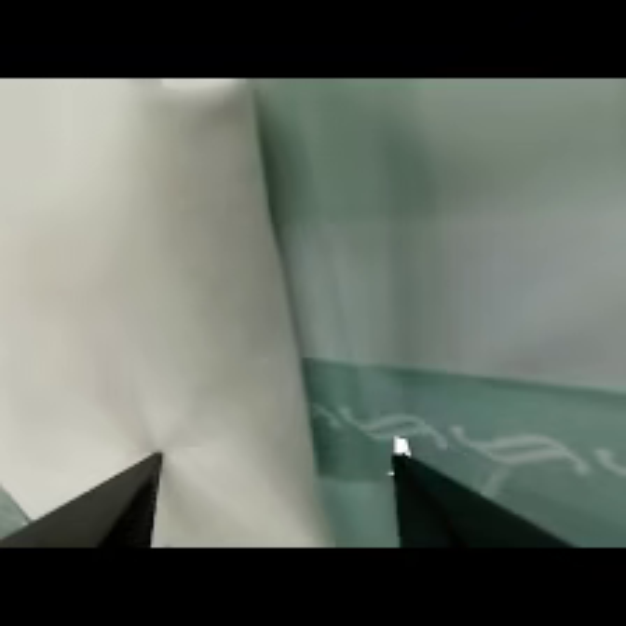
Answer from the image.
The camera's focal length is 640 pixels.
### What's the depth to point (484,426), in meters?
0.164 meters

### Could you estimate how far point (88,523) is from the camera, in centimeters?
14.2 centimeters

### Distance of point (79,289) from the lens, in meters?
0.213 meters

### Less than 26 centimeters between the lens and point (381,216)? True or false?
true

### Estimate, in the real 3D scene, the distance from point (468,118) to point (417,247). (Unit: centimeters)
3.1 centimeters

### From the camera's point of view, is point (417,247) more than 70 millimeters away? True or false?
true

